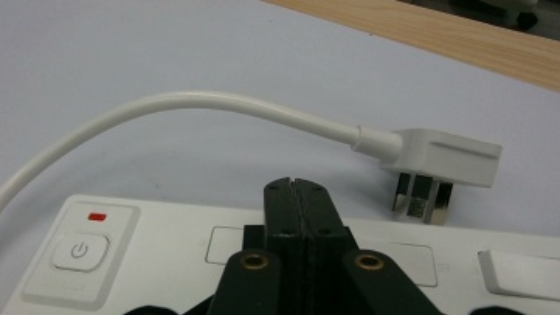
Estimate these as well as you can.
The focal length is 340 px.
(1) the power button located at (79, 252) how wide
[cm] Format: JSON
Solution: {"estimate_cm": 1.3}
